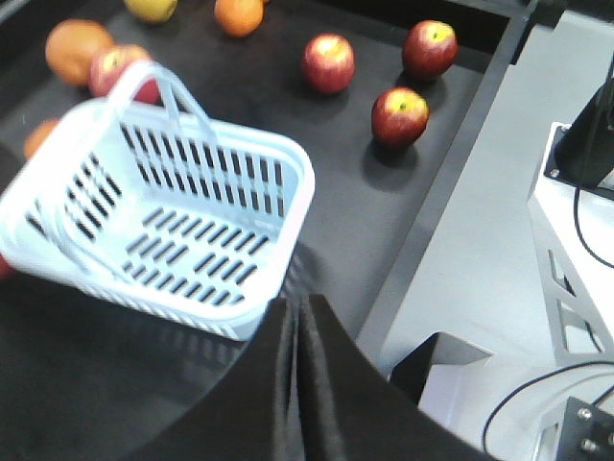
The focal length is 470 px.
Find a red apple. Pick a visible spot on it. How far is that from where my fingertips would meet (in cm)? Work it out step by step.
Where the fingertips would meet: at (295, 333), depth ~ 12.0 cm
Red apple: at (327, 64), depth ~ 65.1 cm
Forward = object depth - fingertip depth = 65.1 - 12.0 = 53.1 cm
Right of the fingertips ~ 4.5 cm
Down from the fingertips ~ -23.8 cm
Distance = sqrt(forward**2 + right**2 + down**2) = sqrt(53.1**2 + 4.5**2 + (-23.8)**2) = 58.4 cm
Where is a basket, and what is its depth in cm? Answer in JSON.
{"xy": [165, 210], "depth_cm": 60.9}
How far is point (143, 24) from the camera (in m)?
0.81
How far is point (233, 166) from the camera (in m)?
0.57
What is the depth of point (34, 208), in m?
0.46
